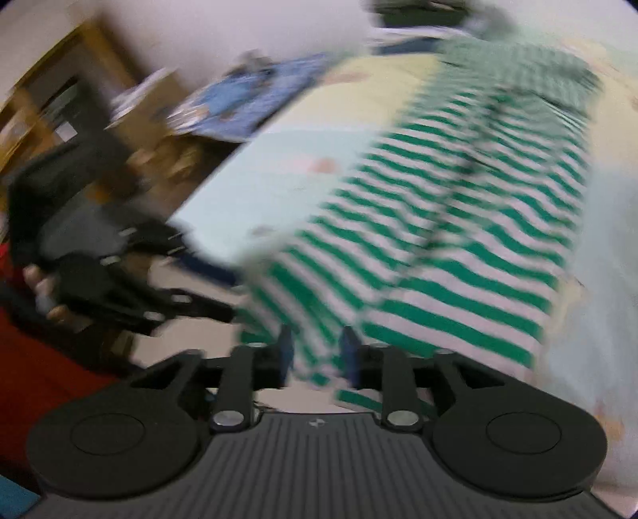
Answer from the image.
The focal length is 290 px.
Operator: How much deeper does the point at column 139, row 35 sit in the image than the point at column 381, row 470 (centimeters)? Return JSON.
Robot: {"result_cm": 103.8}
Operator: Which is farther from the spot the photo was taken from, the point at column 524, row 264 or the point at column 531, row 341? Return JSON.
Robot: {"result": "point at column 524, row 264"}
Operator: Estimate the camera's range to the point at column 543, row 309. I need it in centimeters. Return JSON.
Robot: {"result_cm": 12.5}
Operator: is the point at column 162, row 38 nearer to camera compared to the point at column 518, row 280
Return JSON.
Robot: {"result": false}
